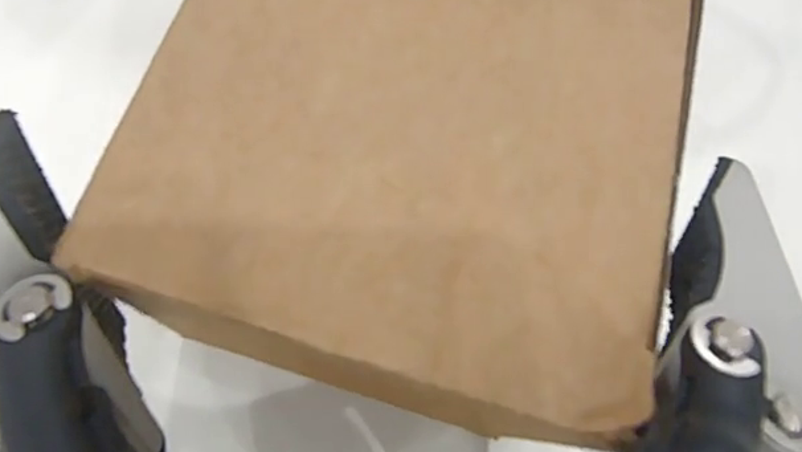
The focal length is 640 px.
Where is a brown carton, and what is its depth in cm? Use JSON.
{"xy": [429, 45], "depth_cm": 10.8}
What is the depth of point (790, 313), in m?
0.09
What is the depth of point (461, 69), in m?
0.11
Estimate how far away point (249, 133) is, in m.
0.10
